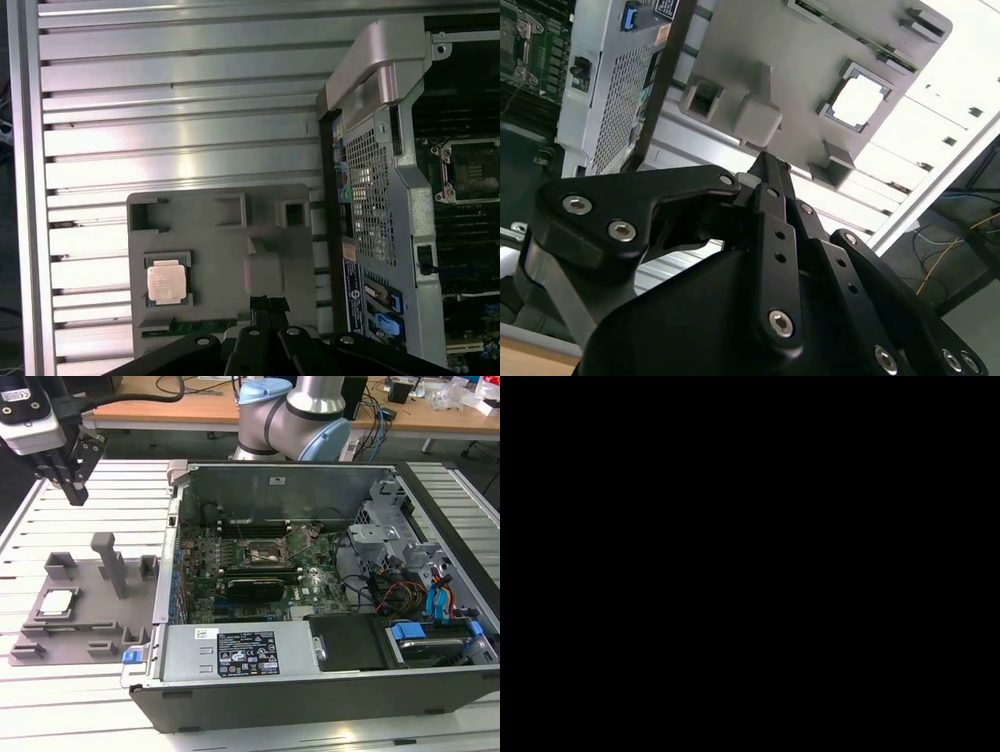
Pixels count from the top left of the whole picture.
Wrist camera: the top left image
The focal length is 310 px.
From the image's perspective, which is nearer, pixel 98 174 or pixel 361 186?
pixel 361 186

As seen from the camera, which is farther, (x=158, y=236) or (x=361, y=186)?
(x=158, y=236)

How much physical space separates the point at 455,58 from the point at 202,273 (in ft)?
1.05

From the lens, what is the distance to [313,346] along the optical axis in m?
0.10

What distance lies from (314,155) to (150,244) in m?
0.22

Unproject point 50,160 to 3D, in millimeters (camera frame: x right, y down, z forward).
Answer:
(-244, -39, 374)

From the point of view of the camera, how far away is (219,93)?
37.8cm

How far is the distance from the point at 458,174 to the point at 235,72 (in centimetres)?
29.3

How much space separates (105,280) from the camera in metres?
0.37

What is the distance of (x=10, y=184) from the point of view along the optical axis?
3.802 feet

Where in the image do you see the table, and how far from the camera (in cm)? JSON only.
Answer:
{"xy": [181, 117], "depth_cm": 37.6}

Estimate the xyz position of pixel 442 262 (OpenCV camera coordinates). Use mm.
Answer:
(226, 83, 359)

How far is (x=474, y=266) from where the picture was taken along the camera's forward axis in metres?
0.36

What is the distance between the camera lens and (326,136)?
36.0 centimetres

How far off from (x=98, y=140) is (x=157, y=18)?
16.8cm

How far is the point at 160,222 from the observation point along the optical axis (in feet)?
1.19

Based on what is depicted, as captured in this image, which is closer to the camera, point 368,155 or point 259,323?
point 259,323

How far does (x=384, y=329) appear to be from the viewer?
0.794 ft

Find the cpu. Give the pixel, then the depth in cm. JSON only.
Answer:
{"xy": [165, 282], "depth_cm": 34.6}

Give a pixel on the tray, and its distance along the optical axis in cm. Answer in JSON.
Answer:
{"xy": [212, 250], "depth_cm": 36.4}
